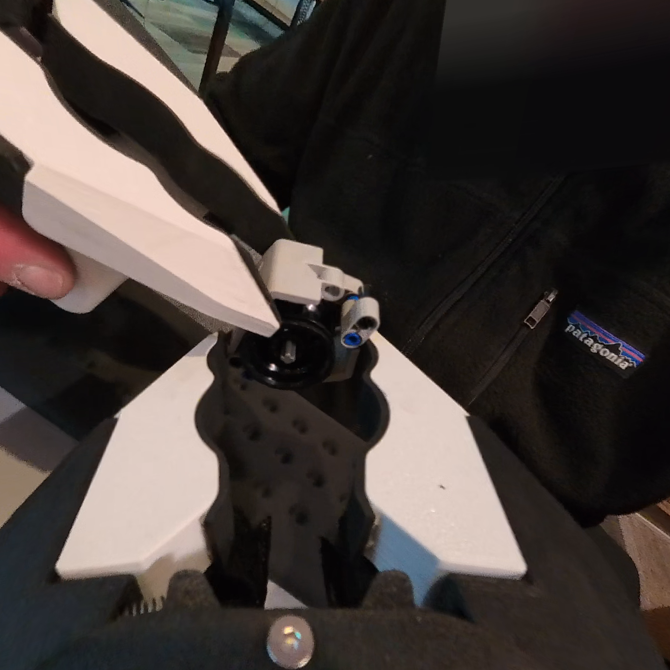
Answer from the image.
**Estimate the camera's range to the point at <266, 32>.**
486.0 centimeters.

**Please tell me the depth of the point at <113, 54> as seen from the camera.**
10.8 centimeters.

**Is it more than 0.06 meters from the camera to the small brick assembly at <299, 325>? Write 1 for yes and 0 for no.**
1

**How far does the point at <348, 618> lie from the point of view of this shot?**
4.8 centimeters.

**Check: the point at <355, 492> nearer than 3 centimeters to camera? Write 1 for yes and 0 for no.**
0

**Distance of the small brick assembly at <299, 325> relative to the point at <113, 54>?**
9.0 centimeters.

